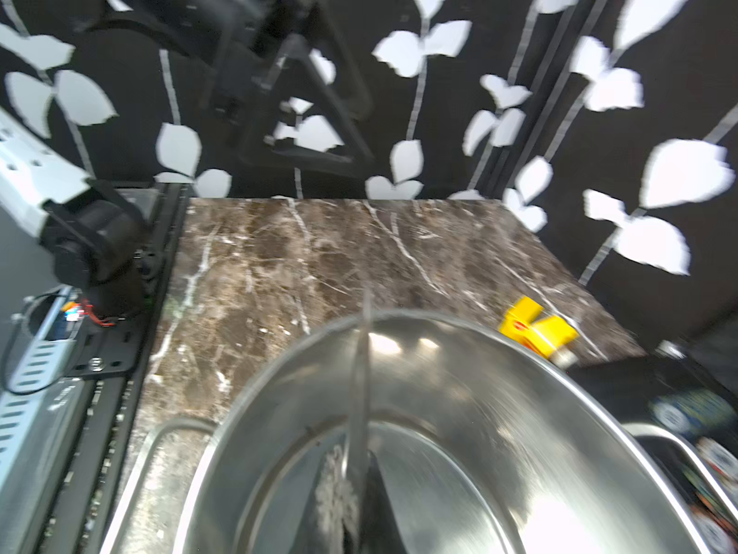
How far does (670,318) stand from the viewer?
0.516 metres

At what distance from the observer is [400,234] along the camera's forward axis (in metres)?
0.621

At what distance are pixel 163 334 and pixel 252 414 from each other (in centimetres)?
26.8

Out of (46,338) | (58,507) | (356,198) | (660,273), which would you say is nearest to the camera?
(58,507)

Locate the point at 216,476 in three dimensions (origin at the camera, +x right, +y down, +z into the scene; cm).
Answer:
(-7.8, 9.5, 15.0)

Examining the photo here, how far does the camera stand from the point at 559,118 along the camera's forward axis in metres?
0.678

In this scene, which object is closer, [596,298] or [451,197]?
[596,298]

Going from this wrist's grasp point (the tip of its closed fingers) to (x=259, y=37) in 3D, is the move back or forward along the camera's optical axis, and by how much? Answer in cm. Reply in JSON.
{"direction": "forward", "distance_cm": 6.9}

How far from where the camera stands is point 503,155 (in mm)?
779

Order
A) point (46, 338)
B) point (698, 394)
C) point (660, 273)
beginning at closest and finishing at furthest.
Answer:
point (46, 338) < point (698, 394) < point (660, 273)

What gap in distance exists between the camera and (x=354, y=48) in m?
0.555

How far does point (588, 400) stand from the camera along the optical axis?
0.717ft

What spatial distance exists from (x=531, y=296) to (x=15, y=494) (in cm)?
68.0

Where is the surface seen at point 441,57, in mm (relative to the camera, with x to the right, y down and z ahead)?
(134, -384, 607)

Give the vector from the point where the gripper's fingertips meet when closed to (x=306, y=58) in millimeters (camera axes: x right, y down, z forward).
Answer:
(-24, -153, 60)

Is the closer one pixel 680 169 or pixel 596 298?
pixel 680 169

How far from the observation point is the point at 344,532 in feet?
0.222

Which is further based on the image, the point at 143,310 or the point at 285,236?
the point at 285,236

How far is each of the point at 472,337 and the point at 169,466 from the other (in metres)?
0.301

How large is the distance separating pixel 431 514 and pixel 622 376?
327mm

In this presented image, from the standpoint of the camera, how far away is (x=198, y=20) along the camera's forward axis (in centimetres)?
16.8

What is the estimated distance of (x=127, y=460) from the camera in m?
0.276

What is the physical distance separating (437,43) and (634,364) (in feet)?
1.901

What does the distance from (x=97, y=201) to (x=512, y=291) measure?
1.960 ft

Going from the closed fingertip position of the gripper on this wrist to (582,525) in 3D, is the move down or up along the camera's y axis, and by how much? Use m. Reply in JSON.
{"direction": "down", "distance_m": 0.108}

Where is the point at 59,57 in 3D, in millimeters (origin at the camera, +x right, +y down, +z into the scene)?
(-477, -315, 445)

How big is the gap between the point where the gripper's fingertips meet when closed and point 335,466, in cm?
1.5
